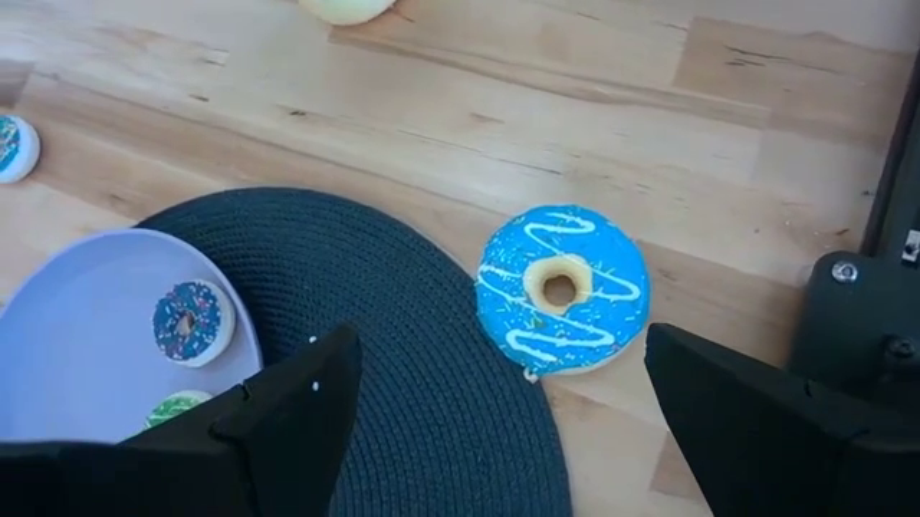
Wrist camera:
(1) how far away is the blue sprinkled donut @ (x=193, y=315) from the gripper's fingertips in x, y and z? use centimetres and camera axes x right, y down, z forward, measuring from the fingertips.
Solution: [-16.2, 1.3, 15.4]
